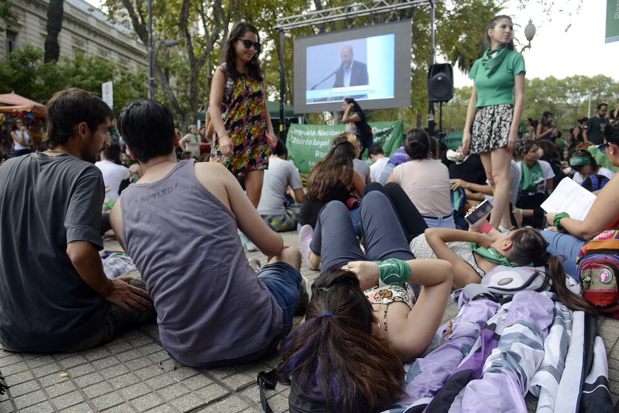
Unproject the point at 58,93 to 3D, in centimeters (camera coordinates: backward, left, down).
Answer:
(-228, 132, -60)

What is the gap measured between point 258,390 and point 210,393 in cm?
22

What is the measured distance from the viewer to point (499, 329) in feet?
7.64

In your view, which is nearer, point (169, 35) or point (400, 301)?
point (400, 301)

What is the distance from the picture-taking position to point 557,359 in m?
1.98

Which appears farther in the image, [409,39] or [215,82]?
[409,39]

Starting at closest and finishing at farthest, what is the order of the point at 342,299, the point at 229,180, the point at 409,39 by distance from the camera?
the point at 342,299 < the point at 229,180 < the point at 409,39

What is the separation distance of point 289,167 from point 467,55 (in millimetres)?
20515

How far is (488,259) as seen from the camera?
3359mm

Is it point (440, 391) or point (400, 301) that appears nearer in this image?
point (440, 391)

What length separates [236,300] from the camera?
6.39 ft

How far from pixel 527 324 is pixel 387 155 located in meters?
8.21

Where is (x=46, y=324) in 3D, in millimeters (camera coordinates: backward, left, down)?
(-2201, 1334, 598)

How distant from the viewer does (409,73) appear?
36.6ft

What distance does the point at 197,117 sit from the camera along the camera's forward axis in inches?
675

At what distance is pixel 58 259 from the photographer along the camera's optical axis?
2166 mm

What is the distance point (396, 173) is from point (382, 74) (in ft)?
25.9

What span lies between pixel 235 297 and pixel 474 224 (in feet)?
8.13

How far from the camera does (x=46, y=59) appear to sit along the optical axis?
20.3 meters

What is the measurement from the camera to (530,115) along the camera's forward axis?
220 feet

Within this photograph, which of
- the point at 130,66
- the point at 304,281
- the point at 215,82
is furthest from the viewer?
the point at 130,66

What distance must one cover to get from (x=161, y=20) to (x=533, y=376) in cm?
2084

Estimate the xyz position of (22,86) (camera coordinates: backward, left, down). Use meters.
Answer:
(-19.88, 13.14, -5.49)
